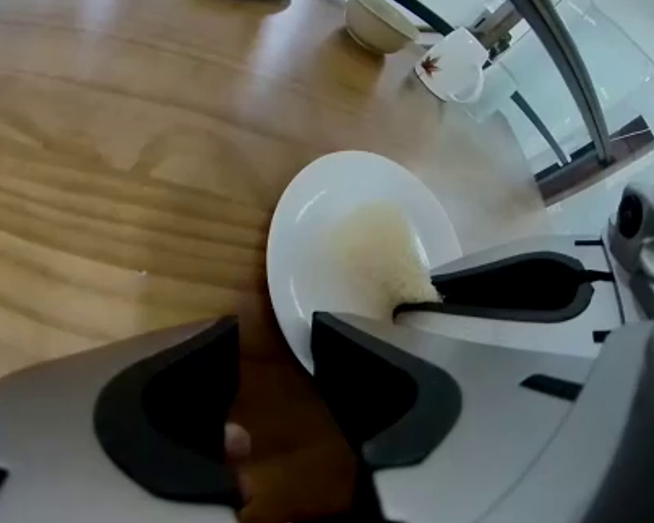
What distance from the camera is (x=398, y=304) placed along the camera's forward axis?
0.136 m

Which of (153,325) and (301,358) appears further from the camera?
(301,358)

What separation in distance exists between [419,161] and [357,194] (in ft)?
0.360

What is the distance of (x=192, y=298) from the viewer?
0.101 meters

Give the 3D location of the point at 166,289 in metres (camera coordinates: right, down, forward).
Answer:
(-0.069, 0.016, 0.095)

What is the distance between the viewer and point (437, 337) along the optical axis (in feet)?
0.352

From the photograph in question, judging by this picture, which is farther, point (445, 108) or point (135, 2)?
point (445, 108)

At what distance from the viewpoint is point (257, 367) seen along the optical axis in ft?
0.366

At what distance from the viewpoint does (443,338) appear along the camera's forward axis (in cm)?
10.4

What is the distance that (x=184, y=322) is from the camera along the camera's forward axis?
98mm

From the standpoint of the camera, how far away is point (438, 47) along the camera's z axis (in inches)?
10.26

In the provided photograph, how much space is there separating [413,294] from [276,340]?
0.071 m

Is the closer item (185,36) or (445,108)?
(185,36)

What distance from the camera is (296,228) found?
0.125 meters

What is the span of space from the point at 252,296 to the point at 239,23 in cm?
23.5

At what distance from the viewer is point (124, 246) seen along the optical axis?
0.086m

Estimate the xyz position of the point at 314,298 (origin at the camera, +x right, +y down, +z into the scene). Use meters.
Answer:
(-0.007, 0.020, 0.138)

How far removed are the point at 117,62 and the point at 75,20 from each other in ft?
0.253

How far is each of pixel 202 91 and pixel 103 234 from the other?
0.356 feet

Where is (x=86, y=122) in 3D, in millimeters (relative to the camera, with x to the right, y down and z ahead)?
(-127, -69, 77)

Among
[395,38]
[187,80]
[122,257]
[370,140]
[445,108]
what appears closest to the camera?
[122,257]

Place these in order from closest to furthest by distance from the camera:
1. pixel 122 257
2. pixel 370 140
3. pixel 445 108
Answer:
pixel 122 257 < pixel 370 140 < pixel 445 108

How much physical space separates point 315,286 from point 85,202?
4.98 inches
